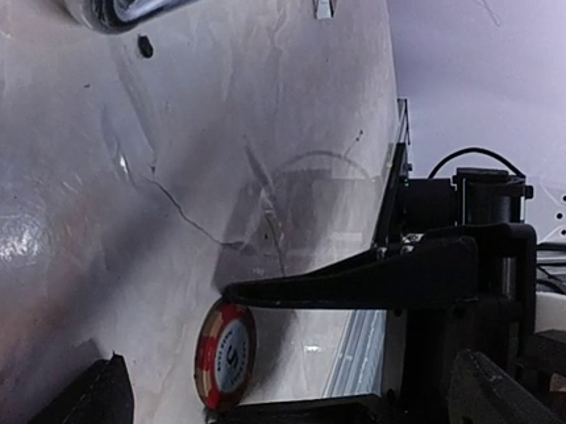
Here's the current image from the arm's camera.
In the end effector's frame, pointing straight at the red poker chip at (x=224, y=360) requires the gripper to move down.
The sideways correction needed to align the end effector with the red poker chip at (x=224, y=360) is 2.1 cm to the left.
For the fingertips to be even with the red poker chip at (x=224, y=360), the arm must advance 3.8 cm.
